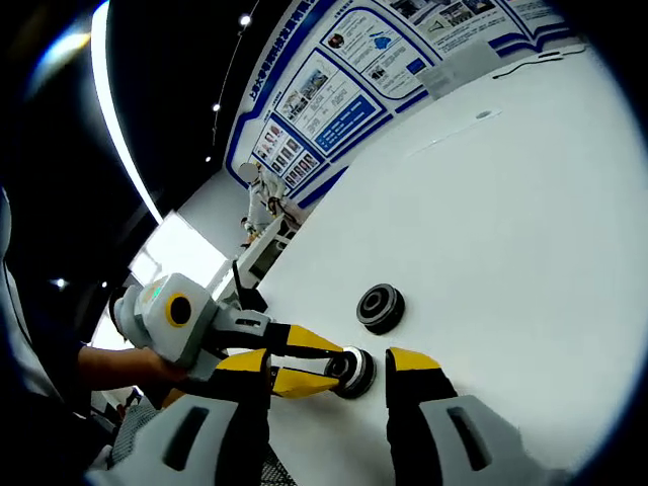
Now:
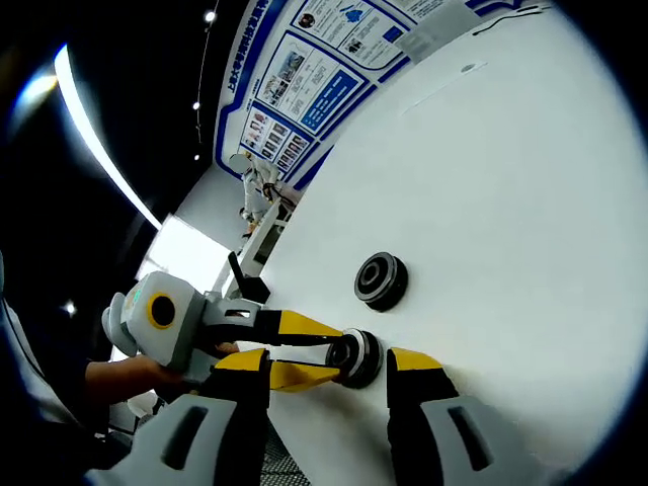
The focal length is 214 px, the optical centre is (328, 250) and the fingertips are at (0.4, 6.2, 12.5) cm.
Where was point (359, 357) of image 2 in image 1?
[356, 371]
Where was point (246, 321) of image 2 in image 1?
[256, 331]
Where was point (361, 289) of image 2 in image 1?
[363, 313]
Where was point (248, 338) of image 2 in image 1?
[256, 346]
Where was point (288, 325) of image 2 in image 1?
[295, 338]
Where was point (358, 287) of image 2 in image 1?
[361, 311]
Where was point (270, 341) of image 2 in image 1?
[276, 352]
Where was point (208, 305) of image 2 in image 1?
[219, 311]
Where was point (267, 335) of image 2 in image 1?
[275, 345]
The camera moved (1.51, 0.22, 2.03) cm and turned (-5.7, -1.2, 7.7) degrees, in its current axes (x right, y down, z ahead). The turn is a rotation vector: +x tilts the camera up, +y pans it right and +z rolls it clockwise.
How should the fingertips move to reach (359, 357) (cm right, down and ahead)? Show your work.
Same point in image 1: (356, 371)
Lens distortion: too large to triangulate
Estimated depth ≈ 12.2 cm
Right of the camera ≈ 2.0 cm
Down from the camera ≈ 6.8 cm
Offset = (right, down, depth) - fingertips = (2.0, 6.8, 12.2) - (0.4, 6.2, 12.5) = (1.6, 0.6, -0.3) cm
Would closing now pinch that exact spot? yes
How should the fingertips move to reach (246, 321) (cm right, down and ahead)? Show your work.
Same point in image 1: (256, 331)
Lens distortion: small
Corrected for the turn = (256, 331) rotated by (5.7, 1.2, -7.7) degrees = (273, 315)
Shift in x = 273 - 246 = 27 px
Pixels from centre = 273 - 328 = -55 px
Depth = (focal length × move right - pixels from centre × move ahead) / shift = (214 × 1.51 - (-55) × 2.03) / 27 = (323.14 - (-111.65)) / 27 = 434.79 / 27 = 16.1 cm
Right of the camera ≈ -6.7 cm
Down from the camera ≈ 5.9 cm
Offset = (right, down, depth) - fingertips = (-6.7, 5.9, 16.1) - (0.4, 6.2, 12.5) = (-7.1, -0.3, 3.6) cm
Would closing now pinch that exact spot? no
